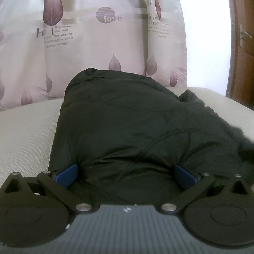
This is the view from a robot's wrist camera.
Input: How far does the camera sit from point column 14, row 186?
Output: Approx. 6.9 centimeters
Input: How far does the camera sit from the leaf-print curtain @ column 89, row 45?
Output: Approx. 47.7 centimeters
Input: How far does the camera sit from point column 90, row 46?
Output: Approx. 48.2 centimeters
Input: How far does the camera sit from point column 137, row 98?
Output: Approx. 20.0 centimeters
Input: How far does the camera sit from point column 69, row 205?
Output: Approx. 6.0 centimeters
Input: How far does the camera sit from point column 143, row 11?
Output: Approx. 46.4 centimeters
